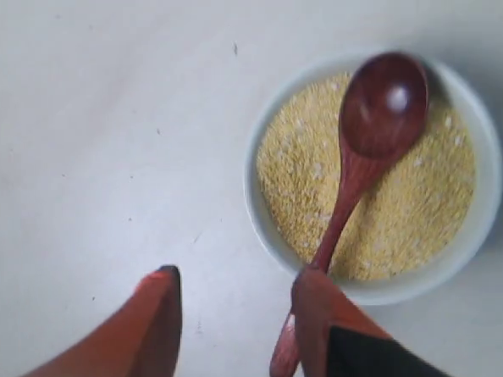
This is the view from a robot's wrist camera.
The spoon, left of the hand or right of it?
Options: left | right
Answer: right
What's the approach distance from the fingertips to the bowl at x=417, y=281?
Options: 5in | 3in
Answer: 3in
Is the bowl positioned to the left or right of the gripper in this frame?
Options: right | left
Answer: right
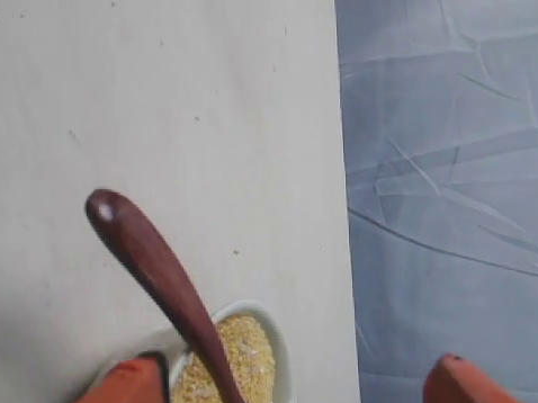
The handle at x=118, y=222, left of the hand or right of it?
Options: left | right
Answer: left
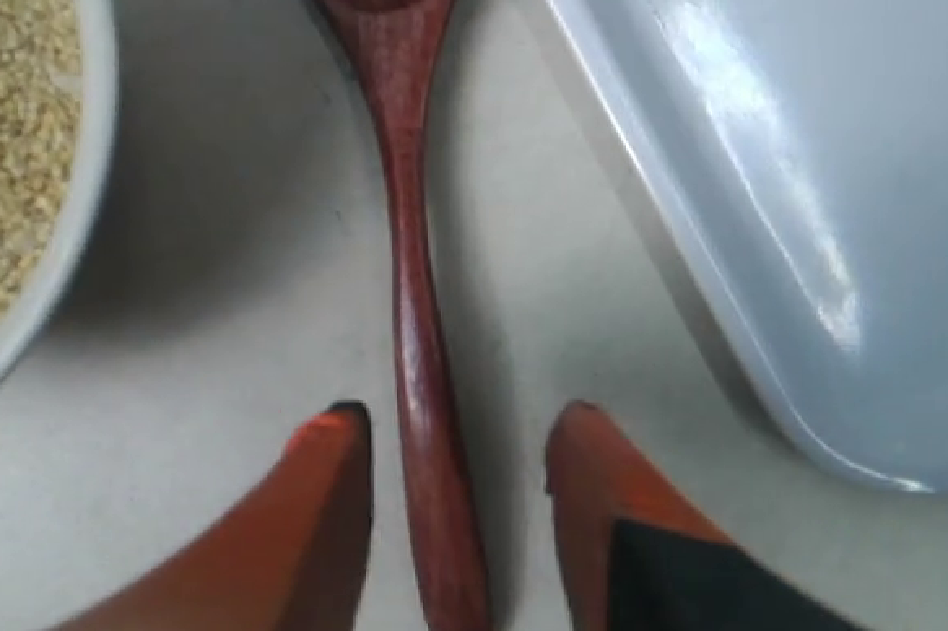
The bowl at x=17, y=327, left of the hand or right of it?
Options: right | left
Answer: left
